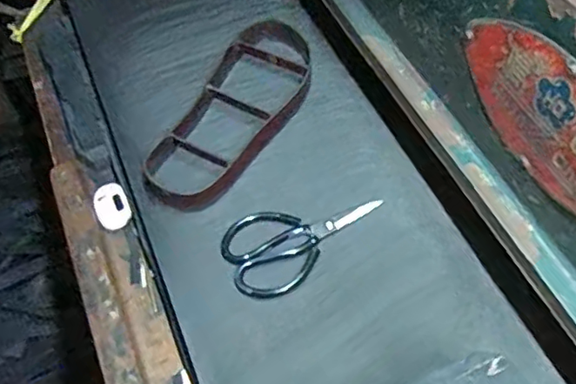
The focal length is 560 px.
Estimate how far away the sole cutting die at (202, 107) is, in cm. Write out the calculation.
Edges: (295, 30), (166, 206)
True span ≈ 28.4 cm
Apparent span = sqrt((295 - 166)^2 + (206 - 30)^2) = 218 px
Distance from the camera = focal length * true span / apparent span = 560 * 28.4 / 218 = 73.0 cm
